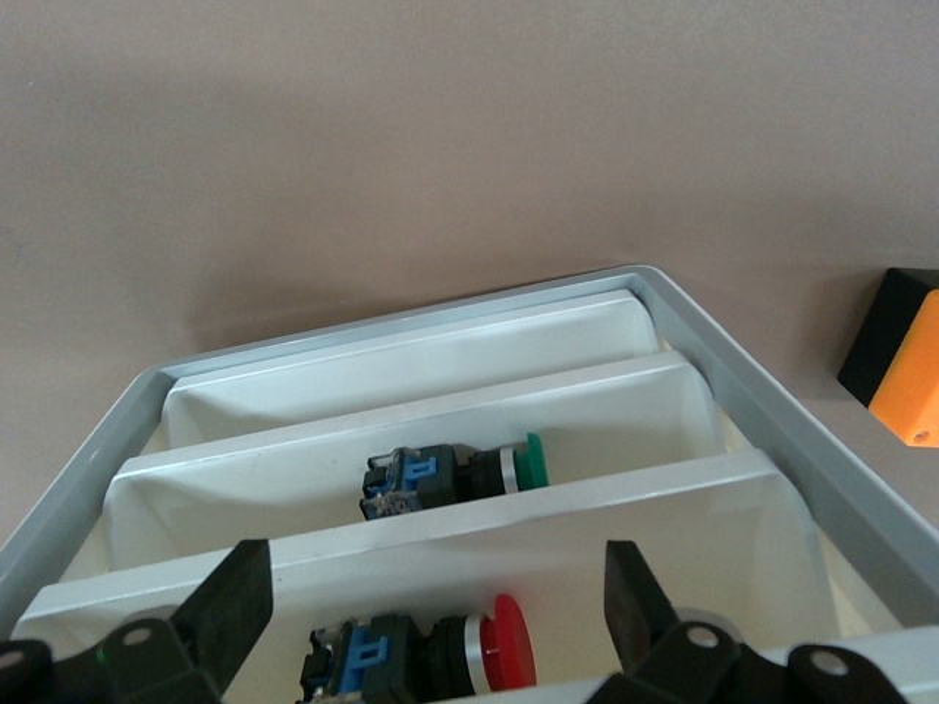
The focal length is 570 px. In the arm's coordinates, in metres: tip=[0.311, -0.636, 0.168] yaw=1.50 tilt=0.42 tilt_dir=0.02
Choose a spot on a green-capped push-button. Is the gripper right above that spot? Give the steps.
Green-capped push-button: pixel (455, 473)
Going straight down, the gripper lands at: (439, 513)
Gap right in the image ≈ 0.006 m
Gap up in the image ≈ -0.025 m, after correcting for the viewing angle (in raw pixels, the point is above the landing spot)
Image right, in the arm's axes = (cos(yaw), sin(yaw)) = (cos(1.50), sin(1.50)) = (0.071, 0.997)
Image up, in the arm's axes = (-sin(yaw), cos(yaw)) = (-0.997, 0.071)
Move = gap right × image right + gap up × image up = 0.006 × (0.071, 0.997) + (-0.025) × (-0.997, 0.071) = (0.025, 0.004) m
Goal = tip + move = (0.311, -0.636) + (0.025, 0.004) = (0.336, -0.632) m
Length of the move = √(0.025² + 0.004²) = 0.025 m
Lined up (within 0.02 m)? 0.025 ≥ 0.02, so no
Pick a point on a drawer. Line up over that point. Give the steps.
Drawer: pixel (440, 382)
Going straight down, the gripper lands at: (439, 513)
Gap right in the image ≈ -0.001 m
Gap up in the image ≈ -0.029 m, after correcting for the viewing angle (in raw pixels, the point is above the landing spot)
Image right, in the arm's axes = (cos(yaw), sin(yaw)) = (cos(1.50), sin(1.50)) = (0.071, 0.997)
Image up, in the arm's axes = (-sin(yaw), cos(yaw)) = (-0.997, 0.071)
Move = gap right × image right + gap up × image up = -0.001 × (0.071, 0.997) + (-0.029) × (-0.997, 0.071) = (0.029, -0.003) m
Goal = tip + move = (0.311, -0.636) + (0.029, -0.003) = (0.340, -0.639) m
Length of the move = √(0.029² + (-0.003)²) = 0.029 m
Lined up before moving (within 0.02 m)? 0.029 ≥ 0.02, so no
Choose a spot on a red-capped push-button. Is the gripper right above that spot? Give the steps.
Red-capped push-button: pixel (426, 656)
Going straight down, the gripper lands at: (439, 513)
Gap right in the image ≈ -0.006 m
Gap up in the image ≈ -0.049 m
Image right, in the arm's axes = (cos(yaw), sin(yaw)) = (cos(1.50), sin(1.50)) = (0.071, 0.997)
Image up, in the arm's axes = (-sin(yaw), cos(yaw)) = (-0.997, 0.071)
Move = gap right × image right + gap up × image up = -0.006 × (0.071, 0.997) + (-0.049) × (-0.997, 0.071) = (0.048, -0.009) m
Goal = tip + move = (0.311, -0.636) + (0.048, -0.009) = (0.359, -0.645) m
Length of the move = √(0.048² + (-0.009)²) = 0.049 m
Lined up (within 0.02 m)? 0.049 ≥ 0.02, so no
